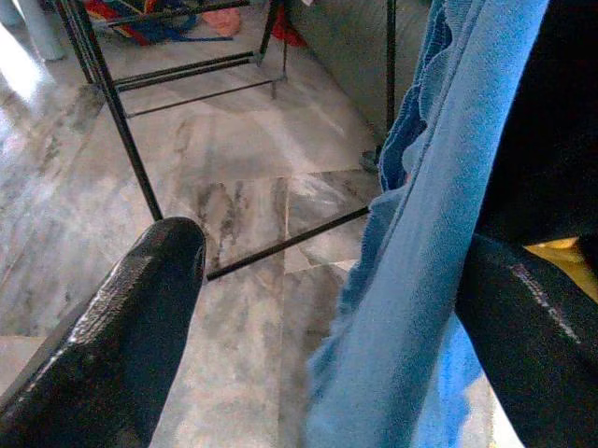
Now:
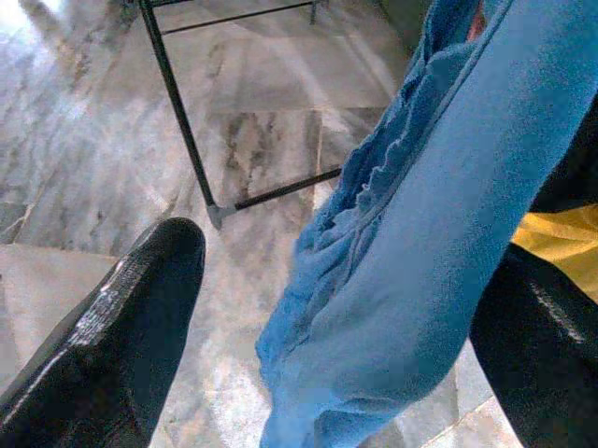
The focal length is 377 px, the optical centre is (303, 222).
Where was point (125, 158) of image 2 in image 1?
[94, 235]
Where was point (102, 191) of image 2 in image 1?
[70, 271]
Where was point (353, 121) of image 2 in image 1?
[317, 185]
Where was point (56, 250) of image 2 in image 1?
[20, 337]
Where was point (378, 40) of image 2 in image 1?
[335, 110]
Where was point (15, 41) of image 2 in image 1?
out of view
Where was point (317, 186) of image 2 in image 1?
[287, 250]
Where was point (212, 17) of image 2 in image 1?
[179, 98]
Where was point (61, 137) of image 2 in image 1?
[28, 220]
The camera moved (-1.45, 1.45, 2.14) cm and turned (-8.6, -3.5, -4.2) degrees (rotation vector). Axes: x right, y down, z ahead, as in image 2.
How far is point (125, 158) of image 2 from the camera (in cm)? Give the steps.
Same point in image 1: (94, 235)
Lens distortion: small
Without the rotation = (94, 235) rotated by (8.6, 3.5, 4.2) degrees = (123, 164)
Shift in y = 164 - 158 = 6 px, too small to triangulate
Estimated depth: about 81.3 cm
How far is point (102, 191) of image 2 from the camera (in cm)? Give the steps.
Same point in image 1: (70, 271)
Lens distortion: small
Without the rotation = (70, 271) rotated by (8.6, 3.5, 4.2) degrees = (101, 198)
Shift in y = 198 - 191 = 7 px, too small to triangulate
Estimated depth: about 77.6 cm
